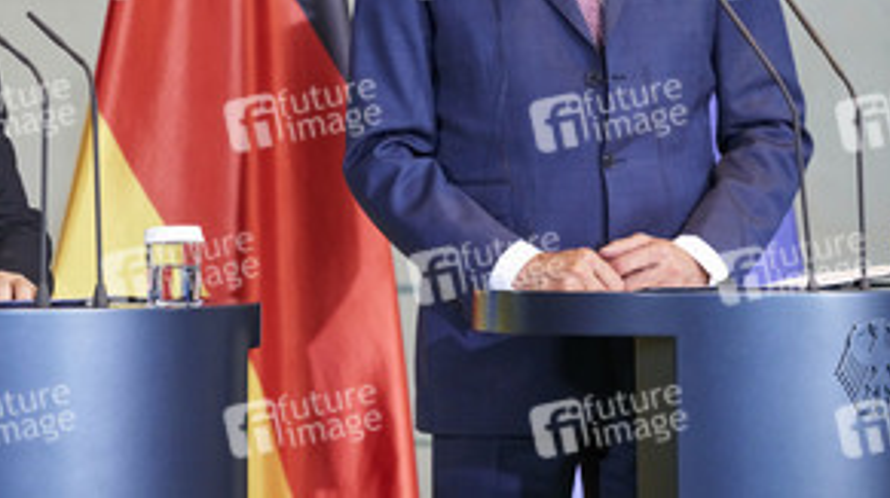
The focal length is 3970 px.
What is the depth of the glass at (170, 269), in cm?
488.0
